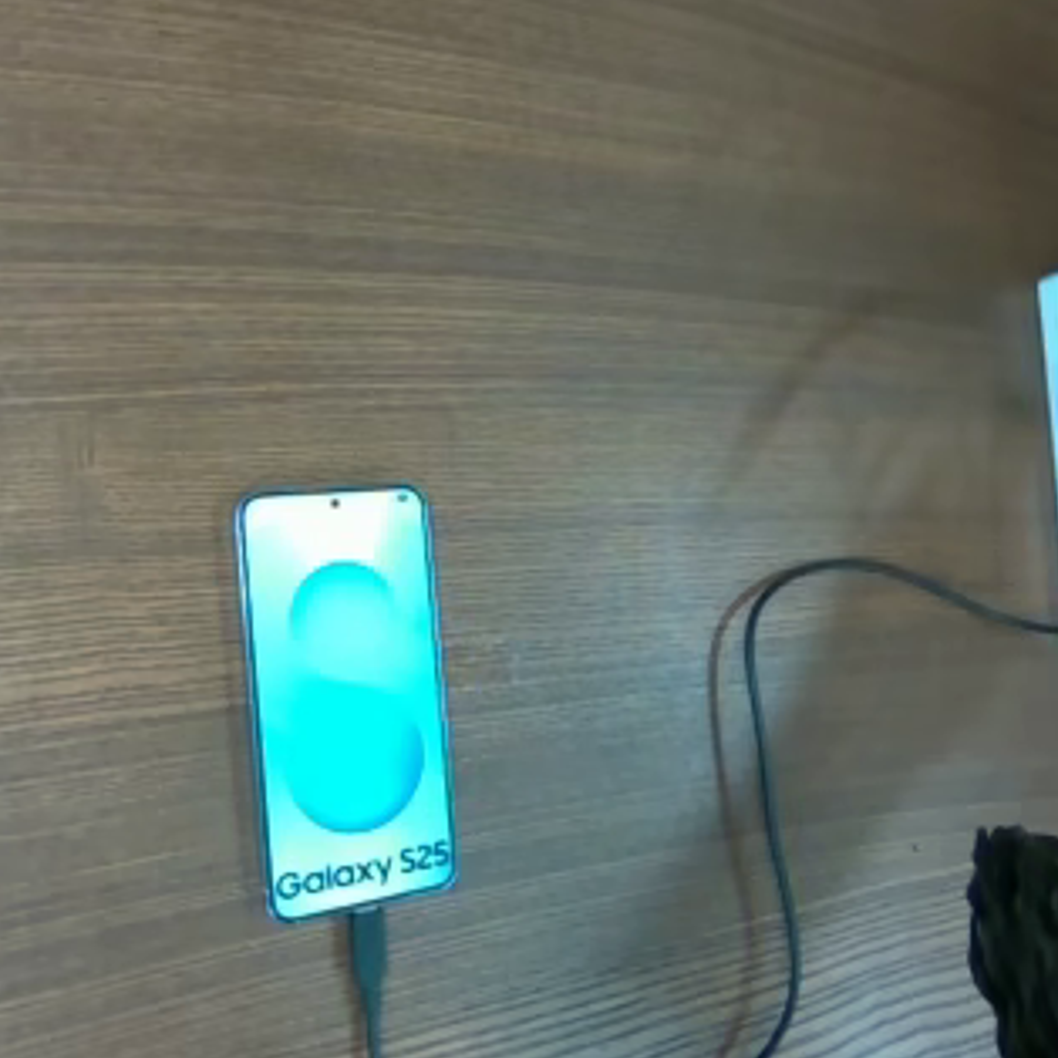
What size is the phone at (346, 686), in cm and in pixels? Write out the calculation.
True span ≈ 14.3 cm
Endpoints: (330, 495), (365, 904)
Span in the image = sqrt((365 - 330)^2 + (904 - 495)^2) = 410 px
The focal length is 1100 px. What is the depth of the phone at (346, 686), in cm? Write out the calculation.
Distance = focal length * true span / span in the image = 1100 * 14.3 / 410 = 38.4 cm
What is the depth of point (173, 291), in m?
0.38
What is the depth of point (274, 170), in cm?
40.0
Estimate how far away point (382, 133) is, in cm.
42.1
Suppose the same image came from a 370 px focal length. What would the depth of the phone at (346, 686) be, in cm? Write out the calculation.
Distance = focal length * true span / span in the image = 370 * 14.3 / 410 = 12.9 cm
